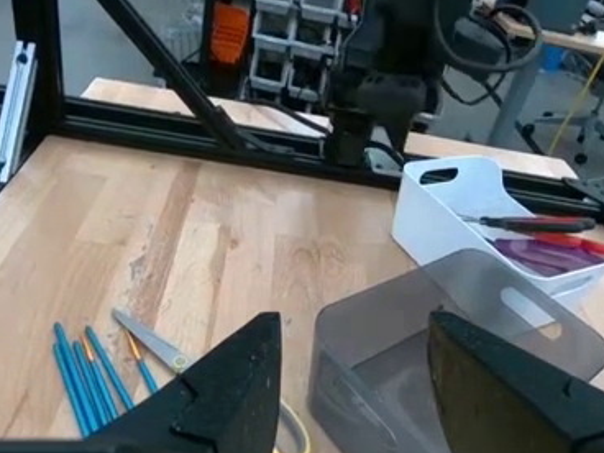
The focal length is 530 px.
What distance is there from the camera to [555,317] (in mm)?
422

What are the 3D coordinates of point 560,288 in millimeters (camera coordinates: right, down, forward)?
(220, 53, 448)

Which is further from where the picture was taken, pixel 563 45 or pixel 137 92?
pixel 563 45

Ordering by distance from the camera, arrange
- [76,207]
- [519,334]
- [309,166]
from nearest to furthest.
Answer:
[519,334]
[76,207]
[309,166]

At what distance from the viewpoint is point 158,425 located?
60mm

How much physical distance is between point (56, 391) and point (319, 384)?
0.602ft

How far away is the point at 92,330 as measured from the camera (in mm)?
413

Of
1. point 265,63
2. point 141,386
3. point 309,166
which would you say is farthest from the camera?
point 265,63

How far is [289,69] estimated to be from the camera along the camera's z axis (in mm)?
2249

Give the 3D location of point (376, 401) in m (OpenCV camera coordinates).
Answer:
(0.046, 0.107, 0.320)

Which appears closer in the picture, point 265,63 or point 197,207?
point 197,207

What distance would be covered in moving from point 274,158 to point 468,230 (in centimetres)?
27.1

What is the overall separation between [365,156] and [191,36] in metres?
2.370

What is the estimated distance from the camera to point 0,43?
287.8cm

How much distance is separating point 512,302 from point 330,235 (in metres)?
0.203

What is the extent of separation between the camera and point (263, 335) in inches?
3.56

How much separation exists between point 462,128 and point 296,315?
9.189 feet

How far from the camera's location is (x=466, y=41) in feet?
1.496

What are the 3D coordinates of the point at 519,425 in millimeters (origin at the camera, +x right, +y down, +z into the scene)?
(29, 26, 68)

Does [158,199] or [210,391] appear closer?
[210,391]

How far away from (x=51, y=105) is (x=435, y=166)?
0.445 m

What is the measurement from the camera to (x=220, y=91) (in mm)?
2627

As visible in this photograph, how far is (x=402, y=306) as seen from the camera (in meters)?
0.442
